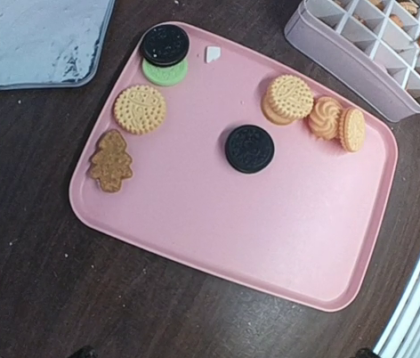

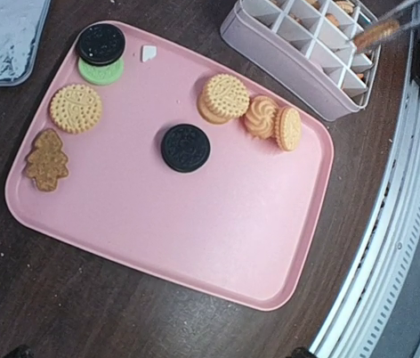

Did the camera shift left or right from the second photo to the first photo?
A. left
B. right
A. left

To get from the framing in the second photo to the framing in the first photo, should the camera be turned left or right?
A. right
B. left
B. left

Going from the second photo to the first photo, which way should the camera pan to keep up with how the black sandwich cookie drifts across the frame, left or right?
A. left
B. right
B. right

